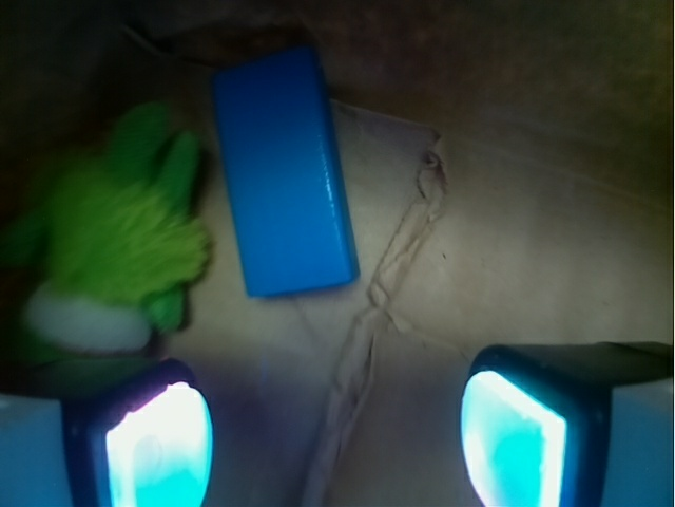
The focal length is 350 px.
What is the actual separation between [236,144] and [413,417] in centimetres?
8.8

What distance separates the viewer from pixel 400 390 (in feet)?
0.316

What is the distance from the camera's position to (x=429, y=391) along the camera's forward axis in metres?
0.095

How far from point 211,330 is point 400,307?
57 millimetres

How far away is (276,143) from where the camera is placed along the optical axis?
0.087 metres

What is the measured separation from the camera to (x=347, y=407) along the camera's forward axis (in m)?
0.099

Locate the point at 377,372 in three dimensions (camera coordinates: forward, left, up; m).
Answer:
(0.098, -0.016, -0.032)

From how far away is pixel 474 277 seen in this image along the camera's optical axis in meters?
0.095

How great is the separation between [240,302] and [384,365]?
0.152 feet

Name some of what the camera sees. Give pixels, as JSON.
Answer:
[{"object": "lumpy green leafy toy", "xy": [122, 238]}, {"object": "blue block", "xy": [282, 171]}]

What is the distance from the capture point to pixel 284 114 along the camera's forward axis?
86 millimetres

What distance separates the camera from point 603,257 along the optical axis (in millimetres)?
87

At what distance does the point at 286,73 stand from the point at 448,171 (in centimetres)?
5.1

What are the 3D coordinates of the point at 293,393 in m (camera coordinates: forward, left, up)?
(0.103, 0.008, -0.040)

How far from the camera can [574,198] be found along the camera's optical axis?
0.090 m
